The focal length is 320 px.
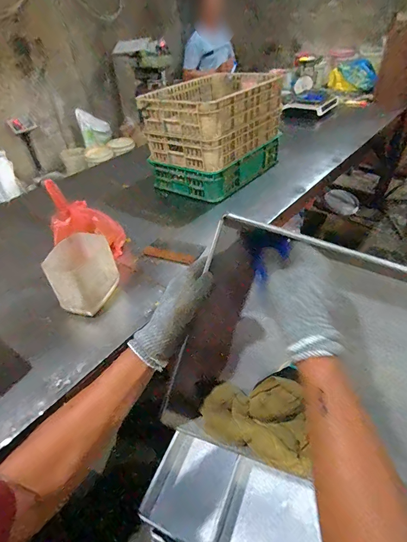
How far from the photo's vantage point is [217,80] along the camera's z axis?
5.382 feet

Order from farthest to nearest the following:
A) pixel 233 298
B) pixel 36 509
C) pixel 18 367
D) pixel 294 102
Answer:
pixel 294 102 > pixel 18 367 > pixel 233 298 > pixel 36 509

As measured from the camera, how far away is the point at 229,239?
18.25 inches

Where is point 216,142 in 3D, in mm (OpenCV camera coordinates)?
(51, -515, 1269)

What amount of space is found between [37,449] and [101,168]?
1.614 m

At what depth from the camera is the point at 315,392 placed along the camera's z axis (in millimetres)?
319

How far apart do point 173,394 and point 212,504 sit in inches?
10.58

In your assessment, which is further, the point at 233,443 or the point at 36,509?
the point at 233,443

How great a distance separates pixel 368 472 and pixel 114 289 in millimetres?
844

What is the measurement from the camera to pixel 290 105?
7.851 feet

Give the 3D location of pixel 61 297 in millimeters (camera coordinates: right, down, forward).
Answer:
(-399, 74, 895)

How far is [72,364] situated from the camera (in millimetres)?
871

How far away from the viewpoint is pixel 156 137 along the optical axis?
4.594ft

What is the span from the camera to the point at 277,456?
480mm

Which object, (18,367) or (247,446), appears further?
(18,367)

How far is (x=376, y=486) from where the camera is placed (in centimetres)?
27.2

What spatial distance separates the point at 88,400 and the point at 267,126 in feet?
4.692

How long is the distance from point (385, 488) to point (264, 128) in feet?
4.828

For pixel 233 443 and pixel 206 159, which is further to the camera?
pixel 206 159

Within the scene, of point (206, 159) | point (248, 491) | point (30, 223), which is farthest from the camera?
point (206, 159)

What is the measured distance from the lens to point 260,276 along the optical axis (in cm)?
47.4

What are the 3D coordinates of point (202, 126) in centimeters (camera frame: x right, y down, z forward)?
(-0.3, -56.0, 123.1)

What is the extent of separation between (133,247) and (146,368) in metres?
0.951
